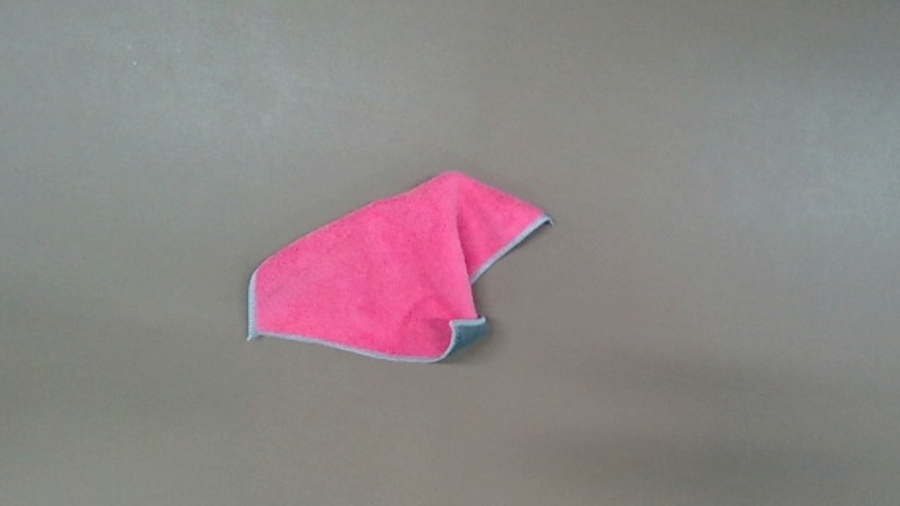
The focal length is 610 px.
The real-world width of the towel is close to 0.152 meters.
